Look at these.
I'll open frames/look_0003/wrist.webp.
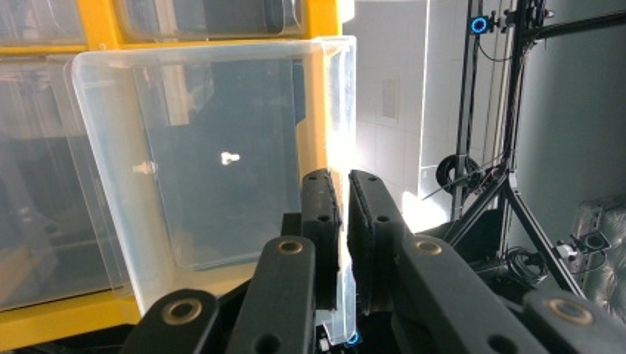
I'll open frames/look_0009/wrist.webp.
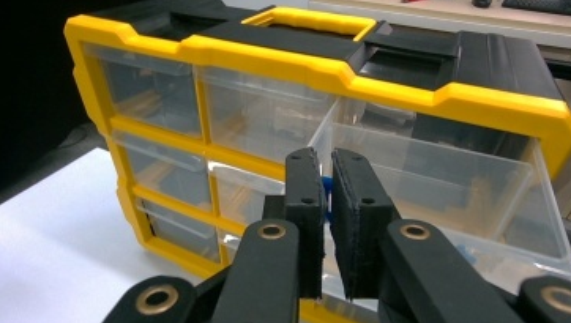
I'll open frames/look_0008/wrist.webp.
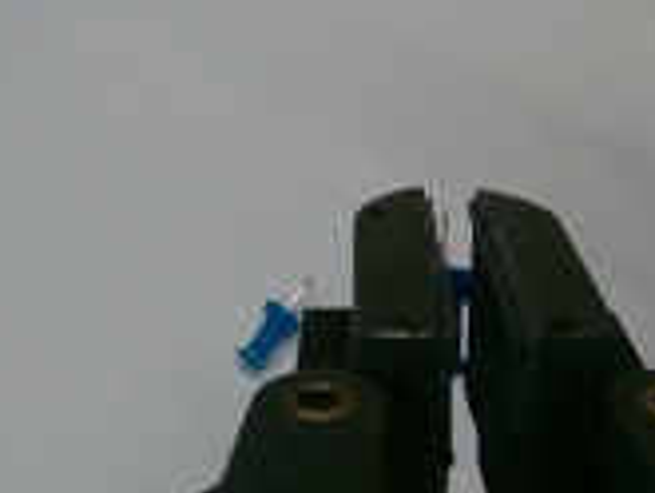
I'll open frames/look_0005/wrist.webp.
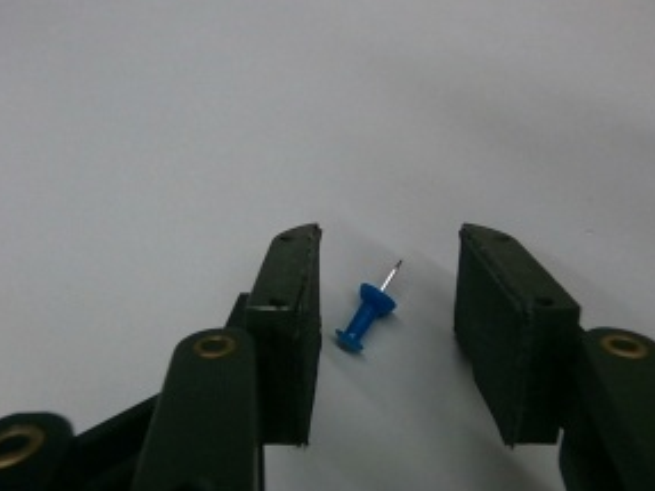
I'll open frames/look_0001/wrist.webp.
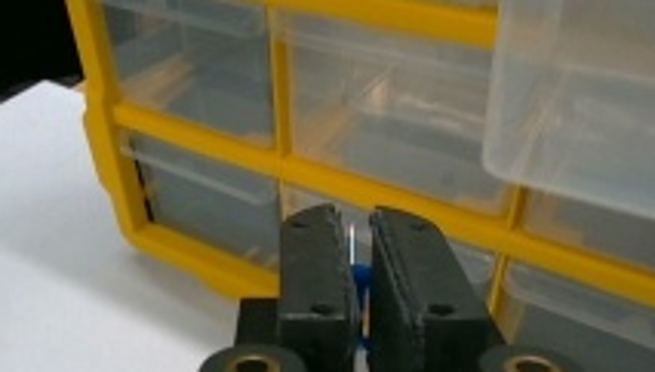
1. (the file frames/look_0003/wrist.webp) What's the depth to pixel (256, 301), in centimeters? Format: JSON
{"value_cm": 5.5}
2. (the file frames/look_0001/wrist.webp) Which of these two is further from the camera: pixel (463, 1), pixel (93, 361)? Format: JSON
{"value": "pixel (93, 361)"}
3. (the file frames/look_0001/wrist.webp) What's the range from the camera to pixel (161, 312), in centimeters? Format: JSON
{"value_cm": 42.4}
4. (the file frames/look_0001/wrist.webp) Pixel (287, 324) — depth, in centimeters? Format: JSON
{"value_cm": 7.9}
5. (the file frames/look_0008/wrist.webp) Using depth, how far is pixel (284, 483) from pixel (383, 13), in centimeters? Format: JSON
{"value_cm": 18.8}
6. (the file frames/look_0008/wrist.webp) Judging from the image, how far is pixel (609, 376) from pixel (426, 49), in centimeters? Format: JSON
{"value_cm": 16.1}
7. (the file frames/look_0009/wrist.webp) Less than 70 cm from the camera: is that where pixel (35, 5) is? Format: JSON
{"value": false}
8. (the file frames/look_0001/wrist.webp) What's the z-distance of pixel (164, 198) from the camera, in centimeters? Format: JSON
{"value_cm": 43.5}
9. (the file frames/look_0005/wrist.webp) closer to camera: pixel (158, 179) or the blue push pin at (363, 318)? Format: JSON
{"value": "blue push pin at (363, 318)"}
